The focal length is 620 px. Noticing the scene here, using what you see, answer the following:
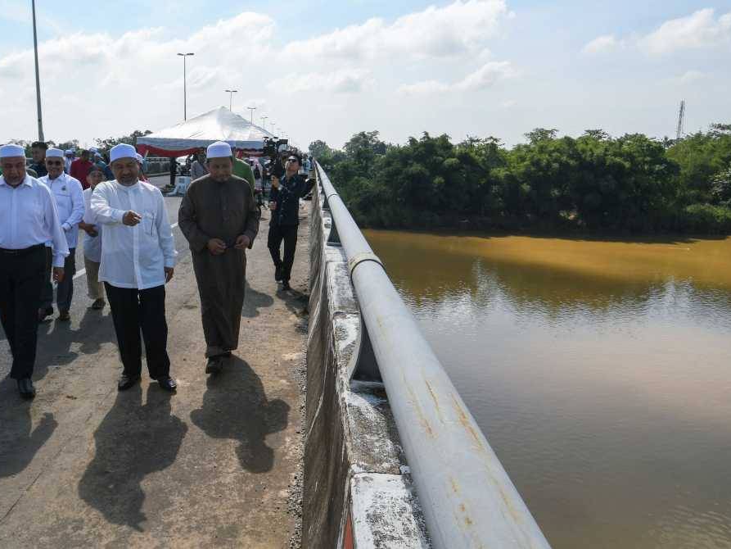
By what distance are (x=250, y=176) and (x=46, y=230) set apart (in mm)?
2854

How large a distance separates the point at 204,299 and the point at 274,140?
13395 millimetres

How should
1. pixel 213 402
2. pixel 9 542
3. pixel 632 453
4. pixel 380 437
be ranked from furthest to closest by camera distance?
1. pixel 632 453
2. pixel 213 402
3. pixel 9 542
4. pixel 380 437

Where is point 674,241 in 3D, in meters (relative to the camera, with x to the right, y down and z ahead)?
(18.19, -1.95, 37.05)

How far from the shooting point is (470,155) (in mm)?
38890

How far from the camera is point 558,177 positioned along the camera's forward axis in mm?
38333

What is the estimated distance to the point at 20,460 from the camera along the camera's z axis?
132 inches

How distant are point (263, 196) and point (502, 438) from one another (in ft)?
35.3

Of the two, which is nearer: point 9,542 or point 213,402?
point 9,542

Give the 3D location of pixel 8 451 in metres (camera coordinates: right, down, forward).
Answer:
(-2.00, 0.99, 3.44)

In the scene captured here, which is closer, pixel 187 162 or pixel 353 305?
pixel 353 305

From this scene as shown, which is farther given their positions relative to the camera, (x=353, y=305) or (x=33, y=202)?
(x=33, y=202)

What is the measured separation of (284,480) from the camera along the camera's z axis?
3283 mm

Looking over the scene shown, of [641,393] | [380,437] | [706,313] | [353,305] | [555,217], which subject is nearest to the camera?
[380,437]

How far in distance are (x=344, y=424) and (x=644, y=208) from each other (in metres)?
40.6

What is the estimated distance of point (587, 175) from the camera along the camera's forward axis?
3740 centimetres

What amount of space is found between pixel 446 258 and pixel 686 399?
55.8ft

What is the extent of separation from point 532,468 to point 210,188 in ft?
22.2

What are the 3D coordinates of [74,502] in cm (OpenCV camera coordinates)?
(-141, 111, 298)

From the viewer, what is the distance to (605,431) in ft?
34.8

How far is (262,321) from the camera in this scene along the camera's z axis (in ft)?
20.2

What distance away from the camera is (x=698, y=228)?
3981 centimetres

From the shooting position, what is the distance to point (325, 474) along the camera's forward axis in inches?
95.1
